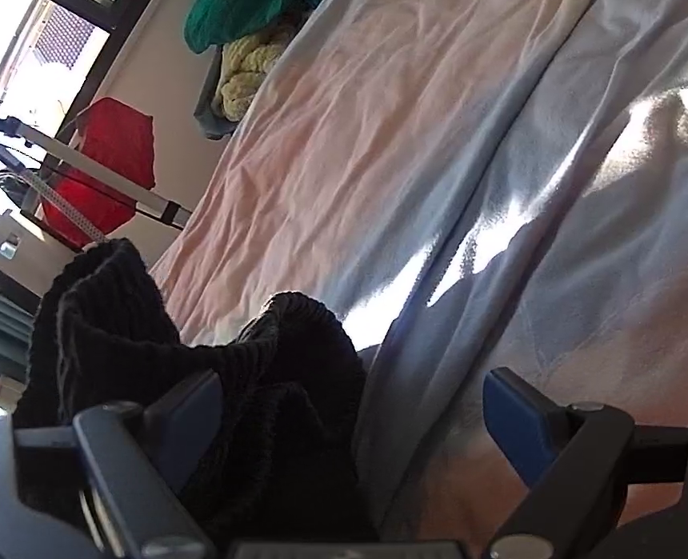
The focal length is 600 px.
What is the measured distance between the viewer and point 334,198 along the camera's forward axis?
0.453m

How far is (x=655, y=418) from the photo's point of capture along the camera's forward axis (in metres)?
0.171

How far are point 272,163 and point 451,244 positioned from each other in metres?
0.310

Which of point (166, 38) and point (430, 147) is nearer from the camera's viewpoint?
point (430, 147)

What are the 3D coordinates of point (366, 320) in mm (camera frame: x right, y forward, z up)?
(13, 347, -24)

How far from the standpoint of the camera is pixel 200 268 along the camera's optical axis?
63.5 cm

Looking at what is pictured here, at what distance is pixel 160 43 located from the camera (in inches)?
65.18

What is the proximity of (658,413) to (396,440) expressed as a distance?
137 mm

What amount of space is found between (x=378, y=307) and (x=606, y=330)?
158mm

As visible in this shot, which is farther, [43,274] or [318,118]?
[43,274]

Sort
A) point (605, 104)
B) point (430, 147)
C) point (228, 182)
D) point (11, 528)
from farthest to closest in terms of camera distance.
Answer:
1. point (228, 182)
2. point (430, 147)
3. point (605, 104)
4. point (11, 528)

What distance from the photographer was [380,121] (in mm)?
447

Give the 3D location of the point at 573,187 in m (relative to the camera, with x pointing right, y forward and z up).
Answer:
(0.100, 0.246, 0.039)

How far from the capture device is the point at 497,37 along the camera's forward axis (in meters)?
0.367

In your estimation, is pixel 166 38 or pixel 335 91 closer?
pixel 335 91

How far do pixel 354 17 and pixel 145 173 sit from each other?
102.0cm

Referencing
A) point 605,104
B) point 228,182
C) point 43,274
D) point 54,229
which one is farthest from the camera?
point 54,229

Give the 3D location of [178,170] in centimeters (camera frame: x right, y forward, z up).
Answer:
(-52.8, 182.2, 34.1)

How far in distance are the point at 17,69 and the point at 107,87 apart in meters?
0.403

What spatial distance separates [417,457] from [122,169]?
133.6cm

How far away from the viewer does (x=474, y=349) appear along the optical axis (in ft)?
0.850

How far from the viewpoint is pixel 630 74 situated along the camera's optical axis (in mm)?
250

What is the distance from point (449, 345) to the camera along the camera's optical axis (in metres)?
0.278
